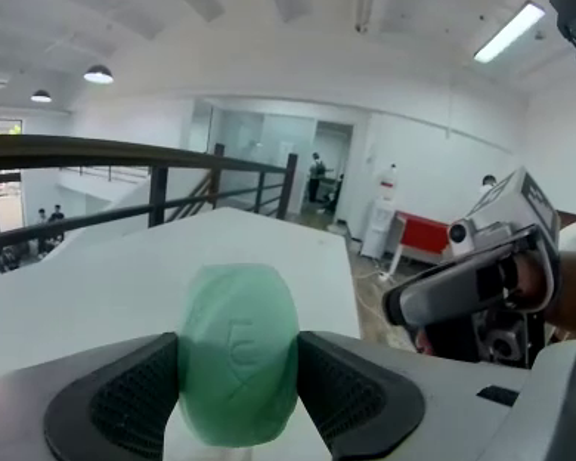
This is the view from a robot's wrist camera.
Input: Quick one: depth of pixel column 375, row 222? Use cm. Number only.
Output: 346.0
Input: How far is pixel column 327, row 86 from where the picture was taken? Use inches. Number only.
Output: 132.8
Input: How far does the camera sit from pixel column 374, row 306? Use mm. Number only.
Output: 2196
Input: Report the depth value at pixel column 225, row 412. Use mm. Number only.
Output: 74
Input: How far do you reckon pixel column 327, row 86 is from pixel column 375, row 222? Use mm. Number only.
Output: 2315
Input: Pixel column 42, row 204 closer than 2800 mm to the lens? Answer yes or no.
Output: no
